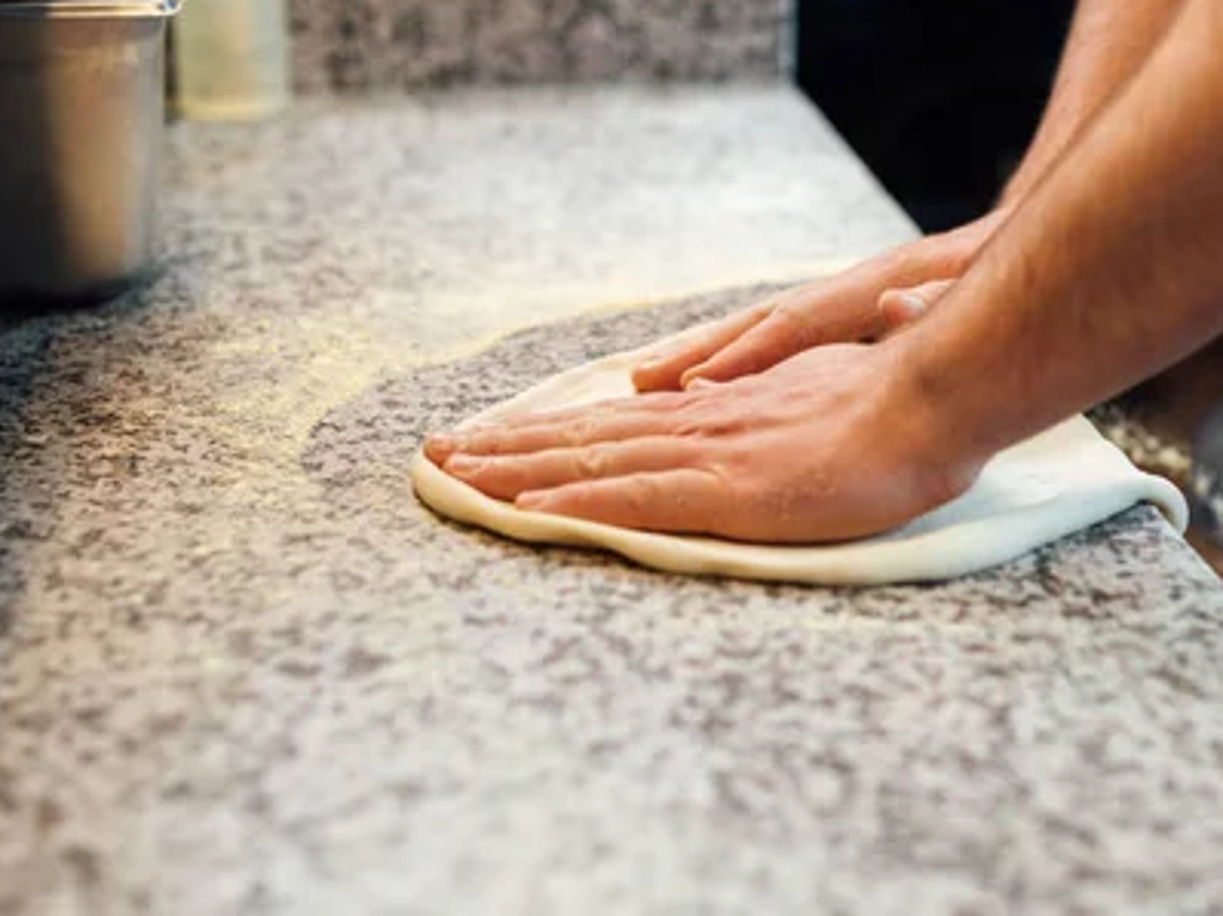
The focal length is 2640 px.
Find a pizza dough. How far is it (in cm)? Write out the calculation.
Pixel: (908, 552)
Edges: (412, 485), (1184, 516)
Size in pixels = √((1184 − 412)² + (516 − 485)²) = 773 px
Actual size ≈ 29.9 cm
Distance from the camera = focal length × actual size / size in pixels = 2640 × 29.9 / 773 = 102.1 cm
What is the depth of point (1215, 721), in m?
0.93
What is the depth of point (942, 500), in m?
1.01
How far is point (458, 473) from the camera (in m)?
1.04
